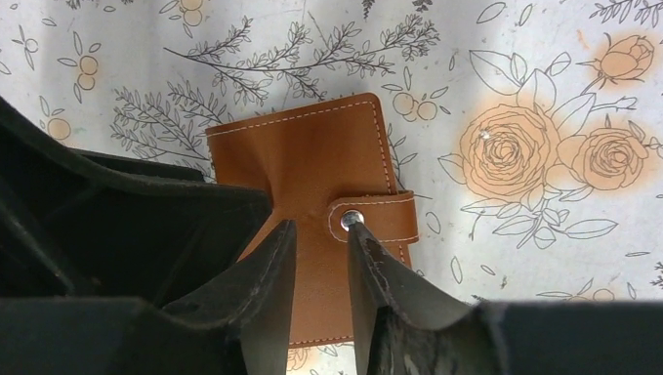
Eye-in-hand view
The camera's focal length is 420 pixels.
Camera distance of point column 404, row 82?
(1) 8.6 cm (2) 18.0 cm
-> (2) 18.0 cm
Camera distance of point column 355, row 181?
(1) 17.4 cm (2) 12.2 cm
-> (1) 17.4 cm
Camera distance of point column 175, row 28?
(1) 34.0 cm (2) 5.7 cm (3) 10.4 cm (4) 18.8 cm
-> (4) 18.8 cm
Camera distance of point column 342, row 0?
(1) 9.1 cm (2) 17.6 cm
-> (2) 17.6 cm
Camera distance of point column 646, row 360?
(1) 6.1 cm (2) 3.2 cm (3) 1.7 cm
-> (2) 3.2 cm
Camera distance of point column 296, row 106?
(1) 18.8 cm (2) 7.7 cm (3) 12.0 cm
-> (1) 18.8 cm
